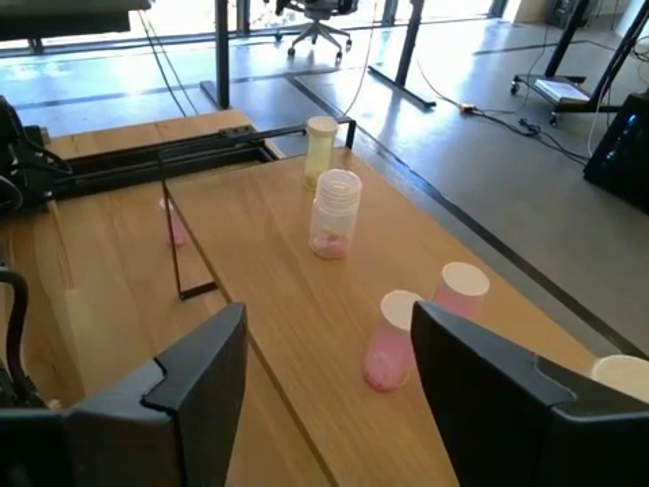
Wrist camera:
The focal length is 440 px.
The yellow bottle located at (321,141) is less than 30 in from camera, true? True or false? True
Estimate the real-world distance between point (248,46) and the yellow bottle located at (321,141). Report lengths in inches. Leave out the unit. 144.3
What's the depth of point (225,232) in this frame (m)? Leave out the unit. 0.348
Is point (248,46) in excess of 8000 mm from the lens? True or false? False
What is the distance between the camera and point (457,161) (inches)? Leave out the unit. 101.1
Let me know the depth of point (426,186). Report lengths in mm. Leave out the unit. 2331
